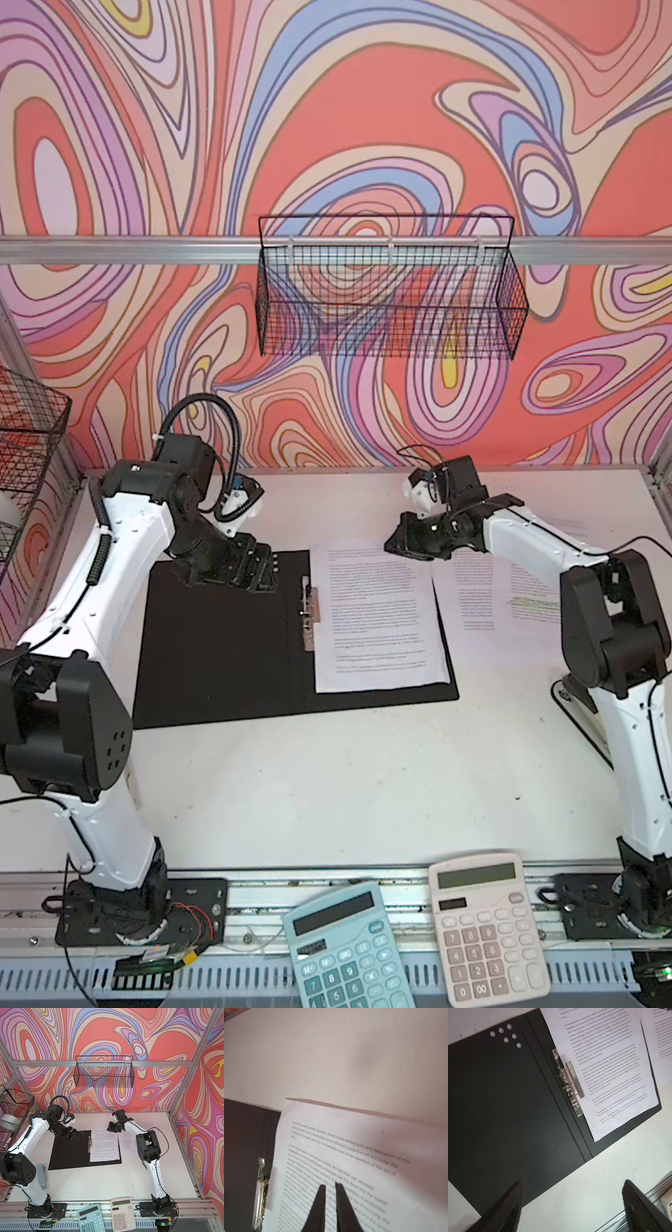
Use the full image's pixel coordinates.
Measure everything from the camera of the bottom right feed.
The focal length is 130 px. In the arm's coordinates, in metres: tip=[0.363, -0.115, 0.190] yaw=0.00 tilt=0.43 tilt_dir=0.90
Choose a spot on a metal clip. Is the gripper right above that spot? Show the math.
Metal clip: at (571, 1085)
Where the gripper would land: (545, 1132)
Offset right in the picture ≈ 0.053 m
Offset up in the picture ≈ 0.091 m
Picture right, in the arm's axes = (cos(yaw), sin(yaw)) = (cos(0.00), sin(0.00)) = (1.000, 0.000)
Picture up, in the arm's axes = (-sin(yaw), cos(yaw)) = (0.000, 1.000)
Move = offset right × picture right + offset up × picture up = 0.053 × (1.000, 0.000) + 0.091 × (0.000, 1.000) = (0.053, 0.091) m
Goal = tip + move = (0.363, -0.115) + (0.053, 0.091) = (0.416, -0.024) m
Length of the move = √(0.053² + 0.091²) = 0.105 m
Lined up (within 0.02 m)? 0.105 ≥ 0.02, so no
